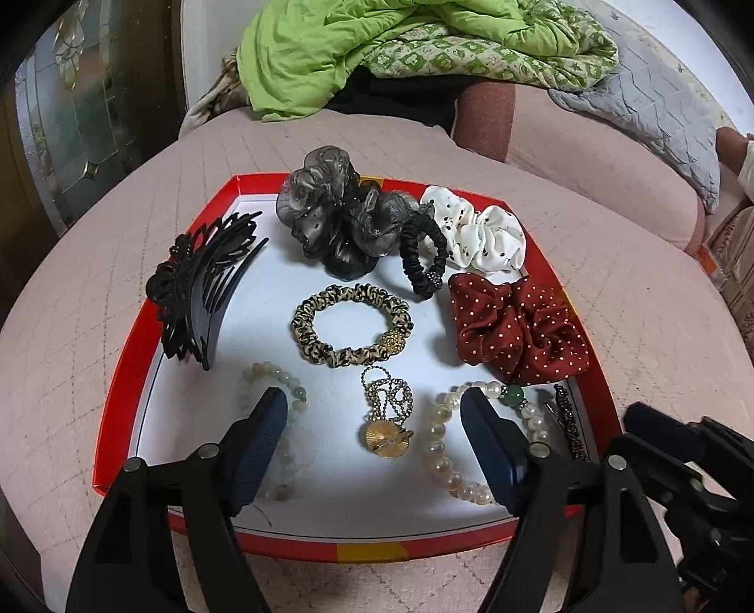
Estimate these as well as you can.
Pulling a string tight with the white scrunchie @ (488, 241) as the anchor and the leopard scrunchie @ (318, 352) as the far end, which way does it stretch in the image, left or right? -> Left
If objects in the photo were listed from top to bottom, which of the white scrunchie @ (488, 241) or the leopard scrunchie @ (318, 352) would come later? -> The leopard scrunchie
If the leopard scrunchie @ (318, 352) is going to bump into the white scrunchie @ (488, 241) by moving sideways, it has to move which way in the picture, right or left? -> Right
